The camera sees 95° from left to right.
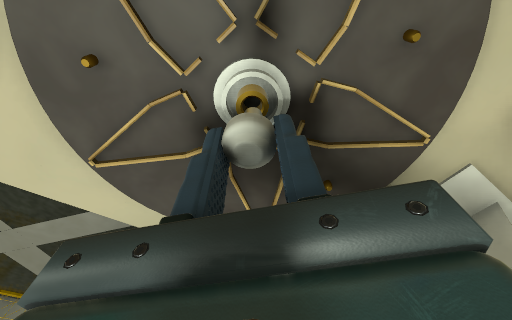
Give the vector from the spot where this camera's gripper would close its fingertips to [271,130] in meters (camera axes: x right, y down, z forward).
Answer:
(0.012, 0.000, -0.021)

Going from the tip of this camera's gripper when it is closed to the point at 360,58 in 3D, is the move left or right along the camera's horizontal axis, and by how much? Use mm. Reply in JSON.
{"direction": "right", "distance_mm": 82}

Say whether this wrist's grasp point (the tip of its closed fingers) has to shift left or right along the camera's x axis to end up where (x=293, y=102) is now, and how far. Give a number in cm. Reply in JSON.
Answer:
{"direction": "right", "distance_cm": 3.5}

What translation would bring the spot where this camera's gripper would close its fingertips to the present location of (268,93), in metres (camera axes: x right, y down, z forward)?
(0.013, -0.037, 0.037)

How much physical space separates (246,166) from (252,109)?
0.05m

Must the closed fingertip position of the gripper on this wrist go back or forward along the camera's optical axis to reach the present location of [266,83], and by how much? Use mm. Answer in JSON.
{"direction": "forward", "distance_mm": 33}

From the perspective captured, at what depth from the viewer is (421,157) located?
25.1 centimetres

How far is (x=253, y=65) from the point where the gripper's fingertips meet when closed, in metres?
0.06

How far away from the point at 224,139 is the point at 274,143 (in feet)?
0.09

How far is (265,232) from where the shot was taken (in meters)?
0.06

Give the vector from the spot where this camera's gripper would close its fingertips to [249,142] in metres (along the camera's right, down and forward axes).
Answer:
(0.000, 0.007, -0.027)

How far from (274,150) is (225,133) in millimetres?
29

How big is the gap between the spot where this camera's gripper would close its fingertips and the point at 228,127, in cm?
2.4

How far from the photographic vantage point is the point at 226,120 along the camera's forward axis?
7.95 inches

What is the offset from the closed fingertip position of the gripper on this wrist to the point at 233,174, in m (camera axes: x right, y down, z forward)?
(-0.020, 0.031, 0.090)

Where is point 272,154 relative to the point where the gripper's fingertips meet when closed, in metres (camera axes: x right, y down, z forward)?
(0.013, 0.013, -0.016)

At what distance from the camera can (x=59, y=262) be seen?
0.07 meters

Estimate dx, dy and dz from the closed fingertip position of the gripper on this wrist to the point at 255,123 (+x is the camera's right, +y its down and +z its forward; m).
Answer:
(0.003, -0.003, -0.025)

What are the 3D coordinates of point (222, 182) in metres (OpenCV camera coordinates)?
(-0.017, 0.012, 0.124)

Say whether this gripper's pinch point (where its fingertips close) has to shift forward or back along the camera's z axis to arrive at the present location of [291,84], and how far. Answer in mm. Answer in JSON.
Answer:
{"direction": "forward", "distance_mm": 38}
